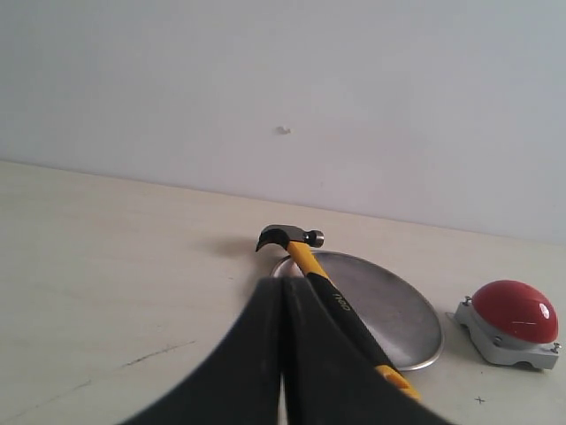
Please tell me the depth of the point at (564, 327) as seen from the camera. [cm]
Close to 59.2 cm.
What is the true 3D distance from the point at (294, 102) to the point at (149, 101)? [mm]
Best guess: 215 mm.
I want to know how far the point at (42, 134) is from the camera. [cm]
Looks like 63.4 cm.
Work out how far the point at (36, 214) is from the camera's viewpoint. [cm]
Depth: 53.2 cm.
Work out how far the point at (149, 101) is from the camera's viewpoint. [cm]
I'd say 63.7 cm.
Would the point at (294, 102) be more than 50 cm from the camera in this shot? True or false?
true
